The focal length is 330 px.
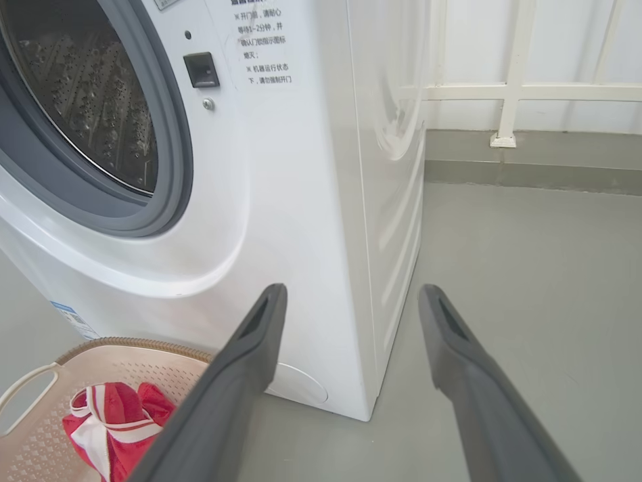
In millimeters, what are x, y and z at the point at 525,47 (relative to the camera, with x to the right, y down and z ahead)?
(479, -455, 735)

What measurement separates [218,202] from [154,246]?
13.6 cm

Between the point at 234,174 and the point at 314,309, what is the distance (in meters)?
0.139

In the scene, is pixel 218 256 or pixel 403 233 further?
pixel 403 233

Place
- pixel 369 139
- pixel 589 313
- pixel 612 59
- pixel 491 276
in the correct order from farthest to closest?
1. pixel 612 59
2. pixel 491 276
3. pixel 589 313
4. pixel 369 139

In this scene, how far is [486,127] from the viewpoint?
0.934 metres

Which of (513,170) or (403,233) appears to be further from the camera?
(513,170)

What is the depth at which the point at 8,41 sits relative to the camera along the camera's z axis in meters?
0.371

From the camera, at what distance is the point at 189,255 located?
1.202ft

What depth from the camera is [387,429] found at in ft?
1.436

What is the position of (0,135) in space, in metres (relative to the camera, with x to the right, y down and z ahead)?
(-0.362, -0.119, 0.378)

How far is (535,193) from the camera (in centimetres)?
80.8

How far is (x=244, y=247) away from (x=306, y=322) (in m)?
0.098

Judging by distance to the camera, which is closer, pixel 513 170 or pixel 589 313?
pixel 589 313

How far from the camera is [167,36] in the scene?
21.7 cm

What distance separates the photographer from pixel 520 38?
0.728m

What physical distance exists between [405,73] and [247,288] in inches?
10.92

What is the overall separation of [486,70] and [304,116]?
0.871 m

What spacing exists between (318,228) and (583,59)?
3.134 ft

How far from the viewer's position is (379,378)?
1.460 feet

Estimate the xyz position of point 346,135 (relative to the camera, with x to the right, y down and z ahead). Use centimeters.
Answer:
(1.7, -7.0, 22.0)

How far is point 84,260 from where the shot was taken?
1.474ft

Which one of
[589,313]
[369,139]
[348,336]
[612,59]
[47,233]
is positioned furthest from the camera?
[612,59]
